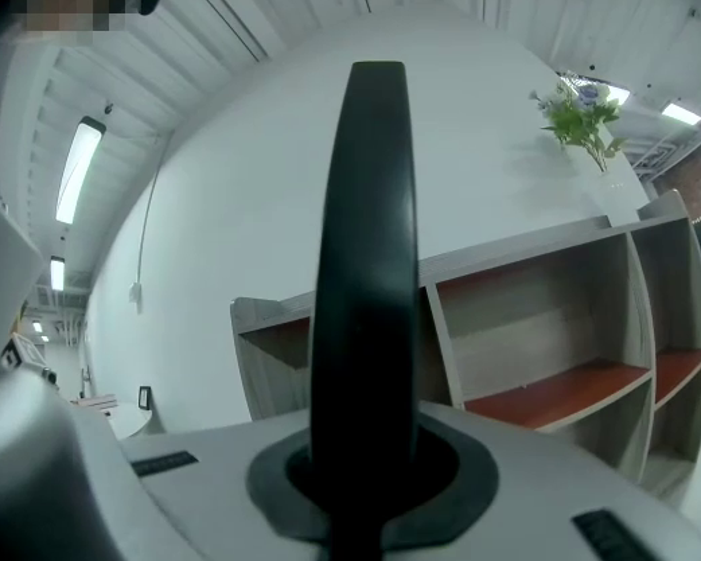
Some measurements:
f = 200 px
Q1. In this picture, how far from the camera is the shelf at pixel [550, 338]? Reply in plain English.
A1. Estimated at 249 millimeters.

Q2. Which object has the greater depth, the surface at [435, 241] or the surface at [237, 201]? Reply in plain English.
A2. The surface at [237, 201], by depth.

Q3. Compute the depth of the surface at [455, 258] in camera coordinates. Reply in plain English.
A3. Roughly 326 millimeters.

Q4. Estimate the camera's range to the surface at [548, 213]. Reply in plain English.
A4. The depth is 278 millimeters.

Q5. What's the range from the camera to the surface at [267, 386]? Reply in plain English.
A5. Around 325 millimeters.

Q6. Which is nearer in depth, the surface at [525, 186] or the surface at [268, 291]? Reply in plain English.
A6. the surface at [525, 186]

